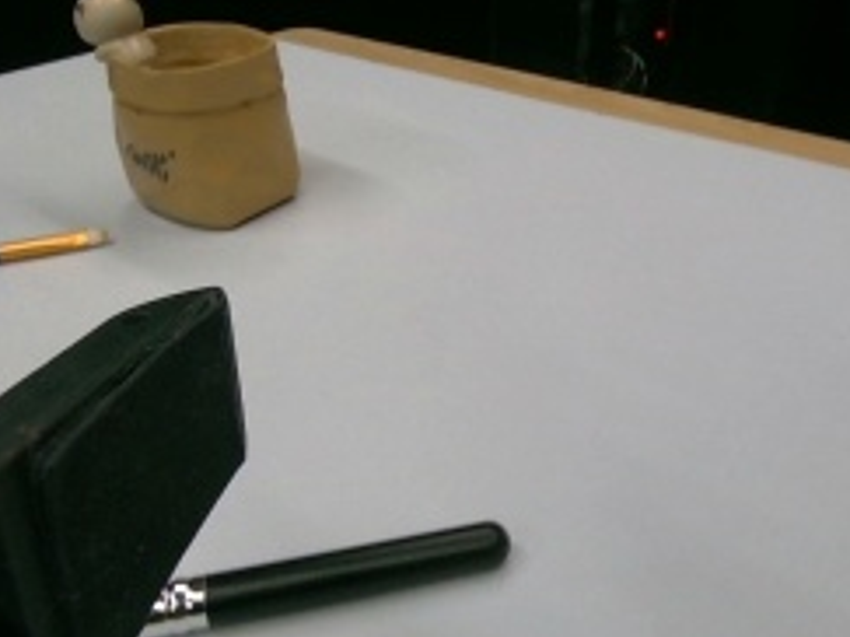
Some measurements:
Query: If the image were cropped to keep only x >= width / 2, would the tan bag-shaped cup be cut out?
Result: yes
Query: After a quarter turn to the left, which edge would the tan bag-shaped cup be closer to, the bottom or top?
Result: bottom
